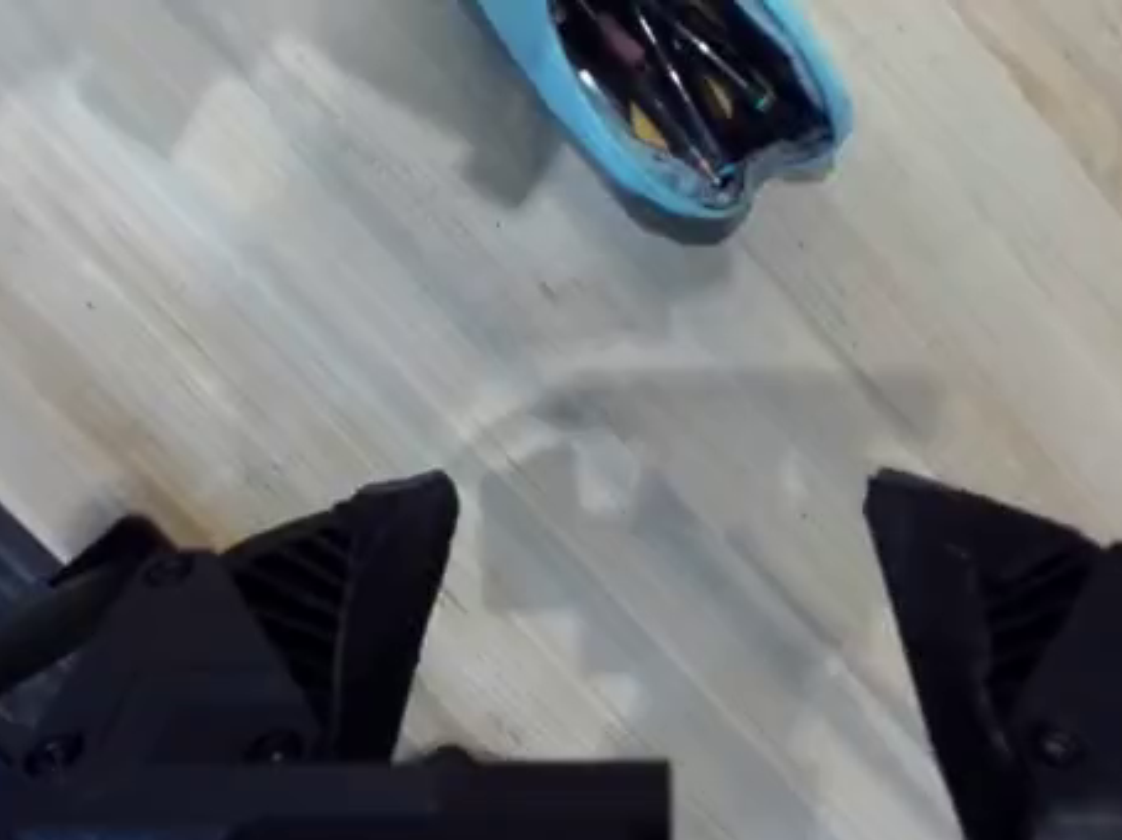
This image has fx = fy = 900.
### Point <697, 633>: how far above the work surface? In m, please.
0.000 m

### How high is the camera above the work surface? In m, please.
0.400 m

